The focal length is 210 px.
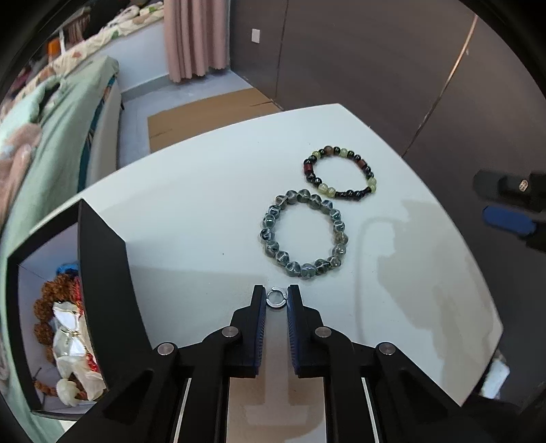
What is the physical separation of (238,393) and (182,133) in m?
1.006

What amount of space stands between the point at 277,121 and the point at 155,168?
13.3 cm

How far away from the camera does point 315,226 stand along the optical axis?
15.1 cm

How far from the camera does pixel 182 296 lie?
4.76 inches

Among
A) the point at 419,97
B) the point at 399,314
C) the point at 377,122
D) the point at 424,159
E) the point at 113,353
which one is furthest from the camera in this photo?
the point at 377,122

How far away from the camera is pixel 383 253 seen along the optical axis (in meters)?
0.145

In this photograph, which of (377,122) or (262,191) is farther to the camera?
(377,122)

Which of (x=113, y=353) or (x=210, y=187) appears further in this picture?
(x=210, y=187)

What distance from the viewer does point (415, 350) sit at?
113mm

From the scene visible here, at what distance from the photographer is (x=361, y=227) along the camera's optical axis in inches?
6.05

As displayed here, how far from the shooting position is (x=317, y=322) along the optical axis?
0.289ft

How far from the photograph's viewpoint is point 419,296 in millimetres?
132

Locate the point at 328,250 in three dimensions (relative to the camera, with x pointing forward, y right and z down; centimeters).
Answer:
(14.3, 3.8, 0.9)

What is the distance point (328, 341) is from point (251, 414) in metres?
0.078

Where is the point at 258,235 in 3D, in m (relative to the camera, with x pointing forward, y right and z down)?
(0.144, -0.011, -0.001)

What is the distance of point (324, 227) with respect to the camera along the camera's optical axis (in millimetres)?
151

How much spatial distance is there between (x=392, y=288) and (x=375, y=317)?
26mm
